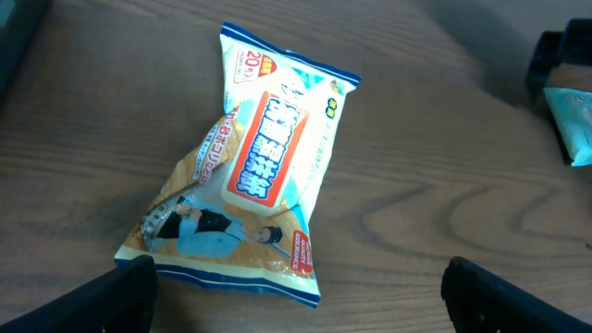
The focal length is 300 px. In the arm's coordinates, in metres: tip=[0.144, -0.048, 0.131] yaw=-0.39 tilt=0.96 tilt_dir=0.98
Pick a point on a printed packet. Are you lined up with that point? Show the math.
Printed packet: pixel (268, 176)
Where the gripper would land if lowered vertically: (239, 300)
Error right in the picture ≈ 0.009 m
Error up in the picture ≈ 0.085 m
Picture right, in the arm's axes = (cos(yaw), sin(yaw)) = (cos(-0.39), sin(-0.39)) = (0.925, -0.380)
Picture up, in the arm's axes = (-sin(yaw), cos(yaw)) = (0.380, 0.925)
Move = error right · picture right + error up · picture up = 0.009 · (0.925, -0.380) + 0.085 · (0.380, 0.925) = (0.041, 0.075) m
New position = tip + move = (0.144, -0.048) + (0.041, 0.075) = (0.185, 0.027) m
Distance to move = √(0.041² + 0.075²) = 0.085 m
Lined up (within 0.02 m)? 0.085 ≥ 0.02, so no
